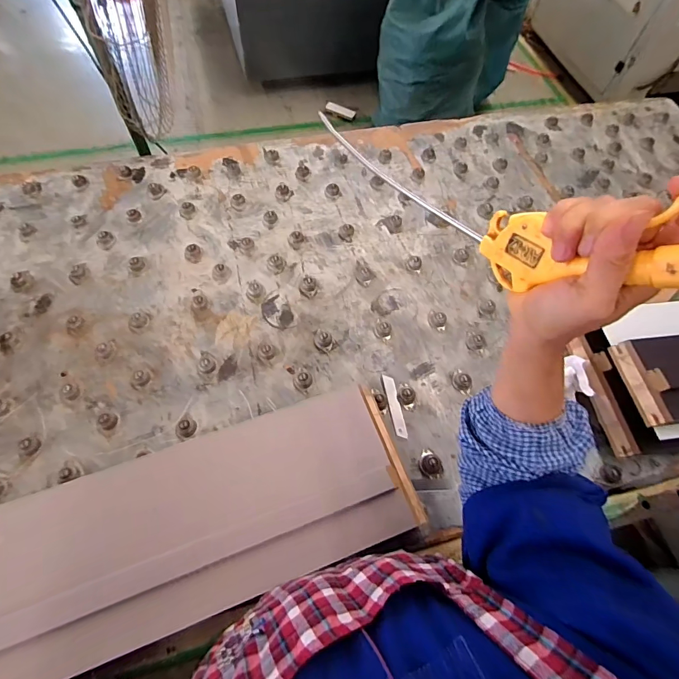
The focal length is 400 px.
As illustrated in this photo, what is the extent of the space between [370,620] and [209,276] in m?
0.612

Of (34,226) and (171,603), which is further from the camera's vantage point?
(34,226)

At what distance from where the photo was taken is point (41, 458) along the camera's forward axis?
1.891 feet

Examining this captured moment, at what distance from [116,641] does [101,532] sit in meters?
0.127

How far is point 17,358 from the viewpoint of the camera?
2.097 feet

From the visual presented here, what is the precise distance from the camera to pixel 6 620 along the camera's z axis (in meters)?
0.470

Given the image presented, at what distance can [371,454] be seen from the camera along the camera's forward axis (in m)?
0.555

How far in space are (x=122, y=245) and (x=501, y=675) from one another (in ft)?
2.725

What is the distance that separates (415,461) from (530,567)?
303 mm

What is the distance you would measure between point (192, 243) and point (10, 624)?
0.610 metres

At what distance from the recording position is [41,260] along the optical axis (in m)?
0.748

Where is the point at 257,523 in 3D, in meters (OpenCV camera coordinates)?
(-0.113, 0.253, 0.553)

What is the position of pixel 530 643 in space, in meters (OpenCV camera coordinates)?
(0.116, 0.184, 0.243)

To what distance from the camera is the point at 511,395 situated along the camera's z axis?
0.328 m

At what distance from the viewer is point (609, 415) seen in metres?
0.605

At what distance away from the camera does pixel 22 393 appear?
0.615m

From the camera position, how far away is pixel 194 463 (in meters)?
0.579

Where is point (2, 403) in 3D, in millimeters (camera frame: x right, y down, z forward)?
(-503, 96, 600)

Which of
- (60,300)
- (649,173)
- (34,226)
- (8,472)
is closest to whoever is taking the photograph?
(8,472)

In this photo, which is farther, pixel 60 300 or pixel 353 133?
pixel 353 133

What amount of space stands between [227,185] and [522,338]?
0.747 meters

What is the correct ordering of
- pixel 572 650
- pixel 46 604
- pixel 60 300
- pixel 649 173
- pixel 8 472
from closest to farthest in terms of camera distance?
pixel 572 650 < pixel 46 604 < pixel 8 472 < pixel 60 300 < pixel 649 173
